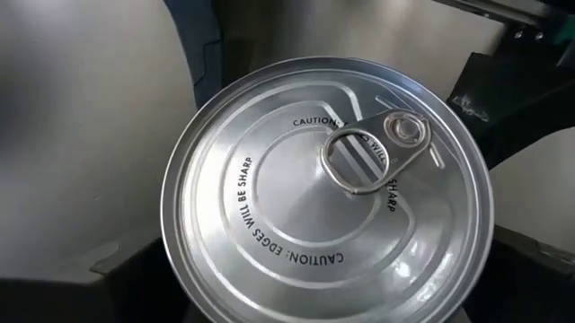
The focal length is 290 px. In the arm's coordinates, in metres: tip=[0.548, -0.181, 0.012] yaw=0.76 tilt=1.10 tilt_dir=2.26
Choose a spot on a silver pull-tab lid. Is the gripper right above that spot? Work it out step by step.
Silver pull-tab lid: pixel (398, 129)
Spot straight below the gripper: (317, 215)
Gap right in the image ≈ 0.015 m
Gap up in the image ≈ 0.002 m
Image right, in the arm's axes = (cos(yaw), sin(yaw)) = (cos(0.76), sin(0.76)) = (0.725, 0.689)
Image up, in the arm's axes = (-sin(yaw), cos(yaw)) = (-0.689, 0.725)
Move = gap right · image right + gap up · image up = 0.015 · (0.725, 0.689) + 0.002 · (-0.689, 0.725) = (0.009, 0.012) m
Goal = tip + move = (0.548, -0.181) + (0.009, 0.012) = (0.557, -0.169) m
Length of the move = √(0.009² + 0.012²) = 0.015 m
Lined up (within 0.02 m)? 0.015 < 0.02, so yes
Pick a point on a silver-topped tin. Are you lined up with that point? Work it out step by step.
Silver-topped tin: pixel (294, 250)
Spot straight below the gripper: (317, 215)
Gap right in the image ≈ -0.012 m
Gap up in the image ≈ -0.026 m
Image right, in the arm's axes = (cos(yaw), sin(yaw)) = (cos(0.76), sin(0.76)) = (0.725, 0.689)
Image up, in the arm's axes = (-sin(yaw), cos(yaw)) = (-0.689, 0.725)
Move = gap right · image right + gap up · image up = -0.012 · (0.725, 0.689) + (-0.026) · (-0.689, 0.725) = (0.009, -0.027) m
Goal = tip + move = (0.548, -0.181) + (0.009, -0.027) = (0.557, -0.208) m
Length of the move = √(0.009² + (-0.027)²) = 0.028 m
Lined up (within 0.02 m)? 0.028 ≥ 0.02, so no
